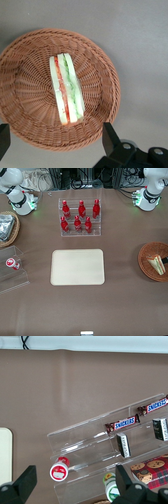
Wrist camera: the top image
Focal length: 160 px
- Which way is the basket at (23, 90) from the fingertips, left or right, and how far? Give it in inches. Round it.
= 5 left
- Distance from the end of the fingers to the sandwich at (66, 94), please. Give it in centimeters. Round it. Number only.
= 14
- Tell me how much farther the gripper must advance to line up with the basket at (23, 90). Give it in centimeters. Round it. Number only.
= 24
